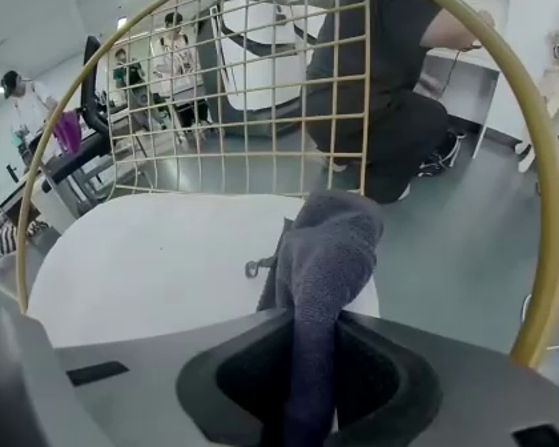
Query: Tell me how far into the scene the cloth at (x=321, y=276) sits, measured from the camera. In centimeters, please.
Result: The cloth at (x=321, y=276) sits about 9.2cm away.
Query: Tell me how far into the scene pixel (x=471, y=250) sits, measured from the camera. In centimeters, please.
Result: Pixel (x=471, y=250) sits about 58.0cm away.
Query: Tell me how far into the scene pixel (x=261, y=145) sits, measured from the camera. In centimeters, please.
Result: Pixel (x=261, y=145) sits about 143.4cm away.
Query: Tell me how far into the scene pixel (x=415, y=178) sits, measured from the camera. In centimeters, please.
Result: Pixel (x=415, y=178) sits about 88.4cm away.
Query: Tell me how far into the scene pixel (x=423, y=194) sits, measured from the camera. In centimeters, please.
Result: Pixel (x=423, y=194) sits about 80.8cm away.
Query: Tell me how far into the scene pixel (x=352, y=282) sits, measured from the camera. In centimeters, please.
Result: Pixel (x=352, y=282) sits about 9.1cm away.
